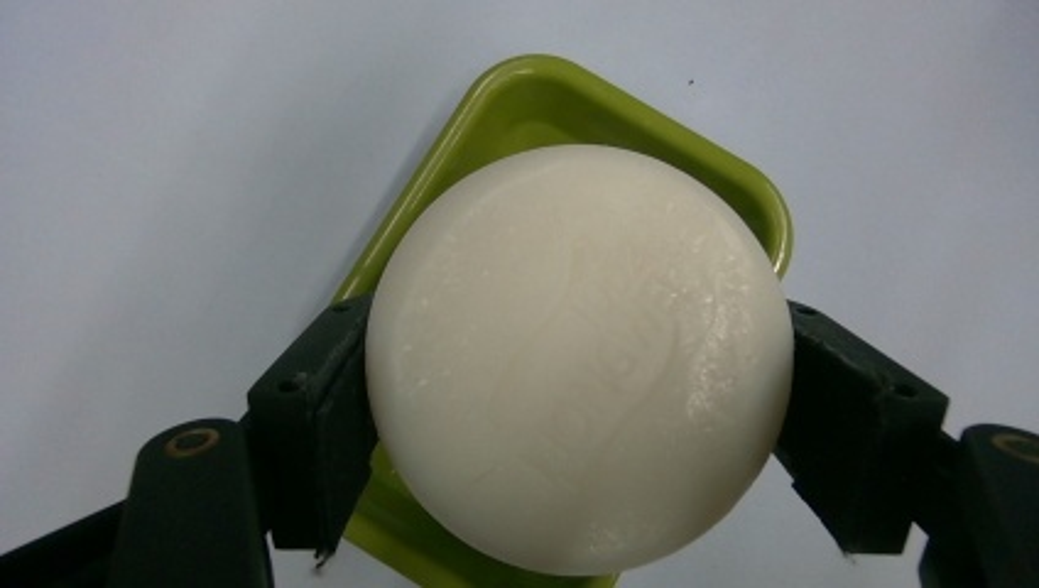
the round cream-white soap bar at (579, 351) breadth:
61 millimeters
the round cream-white soap bar at (579, 351)/the green soap dish at (540, 104) farther from lens:
the green soap dish
the round cream-white soap bar at (579, 351) → the green soap dish at (540, 104) length:
97 millimeters
